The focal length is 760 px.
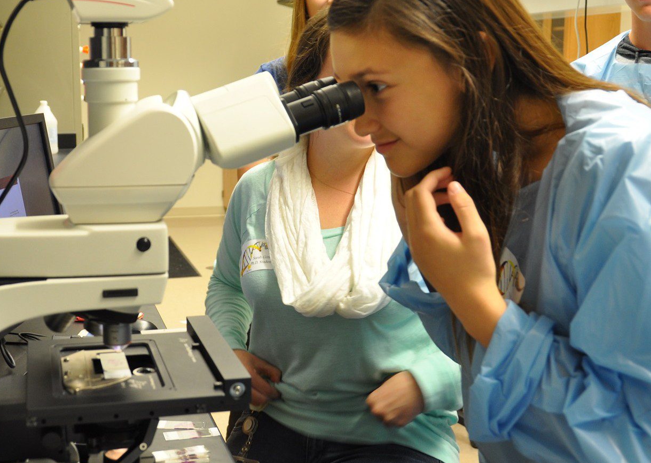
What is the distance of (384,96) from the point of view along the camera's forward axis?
37.9 inches

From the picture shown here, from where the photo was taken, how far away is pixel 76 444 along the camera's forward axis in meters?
0.90

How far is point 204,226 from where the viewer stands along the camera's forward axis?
704 centimetres

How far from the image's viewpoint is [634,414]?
781 millimetres

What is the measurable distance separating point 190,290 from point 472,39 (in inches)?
158

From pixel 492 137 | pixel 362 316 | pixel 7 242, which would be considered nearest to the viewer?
pixel 7 242

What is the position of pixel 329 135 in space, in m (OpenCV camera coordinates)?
(0.01, -0.19, 1.53)

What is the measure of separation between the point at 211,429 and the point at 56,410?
0.47 meters

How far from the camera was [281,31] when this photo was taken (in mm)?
7188

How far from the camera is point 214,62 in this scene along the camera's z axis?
7.25m

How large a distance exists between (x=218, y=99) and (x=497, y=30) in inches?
15.4

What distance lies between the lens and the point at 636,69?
7.36 feet

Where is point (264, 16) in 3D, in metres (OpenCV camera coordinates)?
(-0.59, -2.08, 7.34)

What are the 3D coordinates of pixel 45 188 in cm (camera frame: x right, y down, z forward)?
(-69, -11, 187)

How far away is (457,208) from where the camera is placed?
90 centimetres

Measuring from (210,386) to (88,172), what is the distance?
26 centimetres

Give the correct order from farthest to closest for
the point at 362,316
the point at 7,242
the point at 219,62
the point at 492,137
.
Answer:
the point at 219,62
the point at 362,316
the point at 492,137
the point at 7,242

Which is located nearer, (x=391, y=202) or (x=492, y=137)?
(x=492, y=137)

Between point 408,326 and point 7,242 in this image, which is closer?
point 7,242

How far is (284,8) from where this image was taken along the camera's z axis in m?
7.32

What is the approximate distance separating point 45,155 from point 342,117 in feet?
4.10

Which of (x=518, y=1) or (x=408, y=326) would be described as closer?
(x=518, y=1)

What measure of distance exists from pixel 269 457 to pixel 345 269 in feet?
1.16
